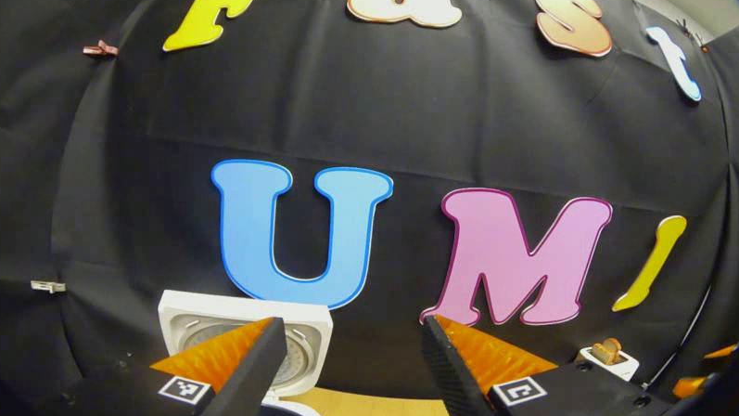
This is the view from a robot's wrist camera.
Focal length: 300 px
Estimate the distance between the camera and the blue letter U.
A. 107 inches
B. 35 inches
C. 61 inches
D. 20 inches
D

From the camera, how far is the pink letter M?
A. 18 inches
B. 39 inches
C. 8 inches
A

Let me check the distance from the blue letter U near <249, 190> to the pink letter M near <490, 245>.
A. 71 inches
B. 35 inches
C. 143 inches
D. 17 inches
D

